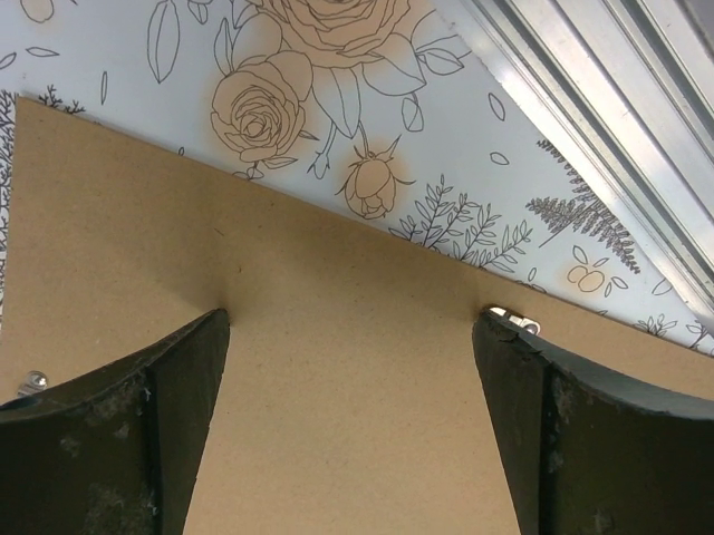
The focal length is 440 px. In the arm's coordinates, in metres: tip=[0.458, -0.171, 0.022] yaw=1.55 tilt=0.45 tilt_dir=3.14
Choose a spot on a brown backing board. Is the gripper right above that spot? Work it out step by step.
Brown backing board: at (350, 428)
Going straight down, the gripper lands at: (349, 309)
Error right in the image ~ -0.001 m
Error up in the image ~ -0.059 m
Image right, in the arm's axes = (cos(yaw), sin(yaw)) = (cos(1.55), sin(1.55)) = (0.021, 1.000)
Image up, in the arm's axes = (-sin(yaw), cos(yaw)) = (-1.000, 0.021)
Move = error right * image right + error up * image up = -0.001 * (0.021, 1.000) + (-0.059) * (-1.000, 0.021) = (0.059, -0.002) m
New position = tip + move = (0.458, -0.171) + (0.059, -0.002) = (0.517, -0.173) m
Length of the move = sqrt(0.059**2 + (-0.002)**2) = 0.059 m
Lined up (within 0.02 m)? 0.059 >= 0.02, so no
